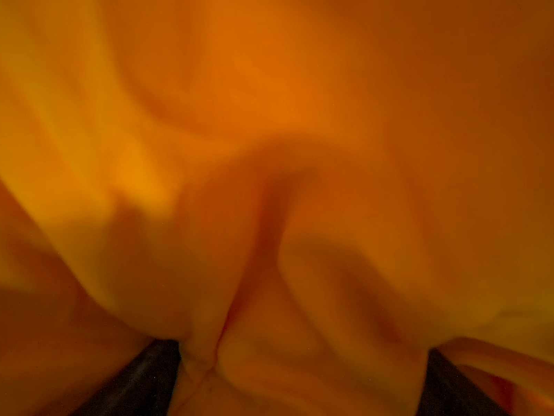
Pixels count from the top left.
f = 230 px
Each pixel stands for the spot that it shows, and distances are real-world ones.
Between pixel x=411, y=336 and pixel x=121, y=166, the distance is 0.101 m.
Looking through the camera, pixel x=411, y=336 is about 0.075 m away.
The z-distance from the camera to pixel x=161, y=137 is 0.066 m.
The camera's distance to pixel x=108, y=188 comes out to 0.067 m.
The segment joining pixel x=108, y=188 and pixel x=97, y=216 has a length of 0.008 m.
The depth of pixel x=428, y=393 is 0.070 m.
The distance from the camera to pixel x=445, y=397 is 0.065 m.
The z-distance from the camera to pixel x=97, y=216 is 0.069 m.
